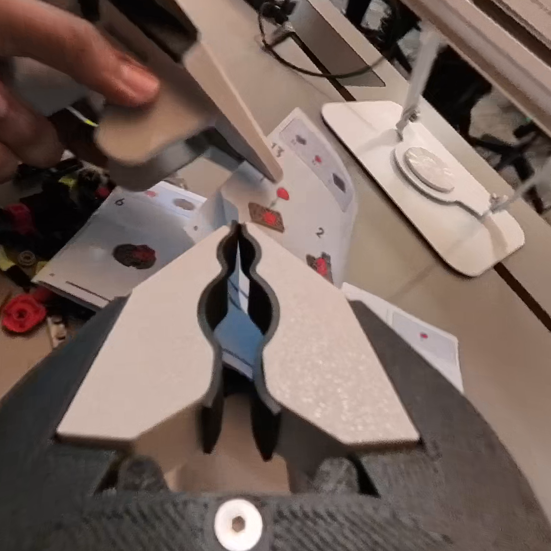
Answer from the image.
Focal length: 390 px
**Question:** Camera-wise, the spot at pixel column 248, row 464 or the spot at pixel column 208, row 396, which is closer?
**Answer:** The spot at pixel column 208, row 396.

**Question:** Camera-wise, the spot at pixel column 352, row 49 or the spot at pixel column 125, row 292, which is closer?
**Answer:** The spot at pixel column 125, row 292.

**Question:** Quick one: depth of the spot at pixel column 29, row 188?
**Answer:** 20.5 cm.

**Question:** How far away from the viewer does the spot at pixel column 325, row 174 sit?
**Answer:** 20.5 cm.

**Question:** What is the depth value of the spot at pixel column 64, row 310?
**Answer:** 17.9 cm.

